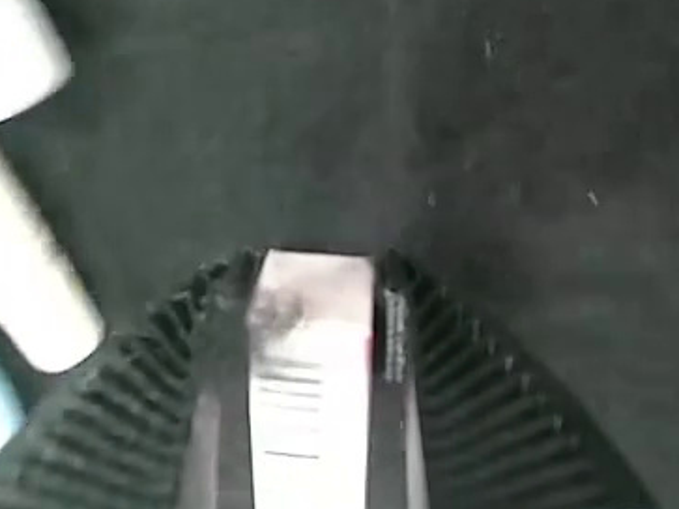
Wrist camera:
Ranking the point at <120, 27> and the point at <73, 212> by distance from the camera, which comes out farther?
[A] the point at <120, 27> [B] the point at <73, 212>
[B]
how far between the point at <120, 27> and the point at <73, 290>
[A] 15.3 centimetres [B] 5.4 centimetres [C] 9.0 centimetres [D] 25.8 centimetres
[B]
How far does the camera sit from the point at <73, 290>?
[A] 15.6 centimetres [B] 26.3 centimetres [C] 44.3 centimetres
[A]
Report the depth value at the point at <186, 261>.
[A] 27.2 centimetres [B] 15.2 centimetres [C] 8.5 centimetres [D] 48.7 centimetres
[B]
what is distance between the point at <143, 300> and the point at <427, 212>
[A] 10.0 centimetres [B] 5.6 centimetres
[B]
